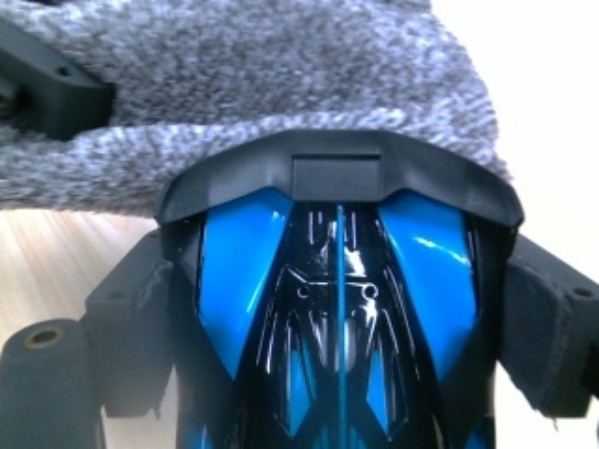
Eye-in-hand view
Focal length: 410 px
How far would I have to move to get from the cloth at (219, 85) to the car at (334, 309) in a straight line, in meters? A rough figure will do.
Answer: 0.06 meters
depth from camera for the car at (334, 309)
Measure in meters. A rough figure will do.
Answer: 0.07 meters
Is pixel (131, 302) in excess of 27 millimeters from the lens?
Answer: Yes
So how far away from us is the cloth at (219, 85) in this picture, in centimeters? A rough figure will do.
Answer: 10 centimeters
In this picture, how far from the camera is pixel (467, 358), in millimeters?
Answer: 68 millimeters
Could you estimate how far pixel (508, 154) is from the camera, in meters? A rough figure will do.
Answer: 0.22 meters
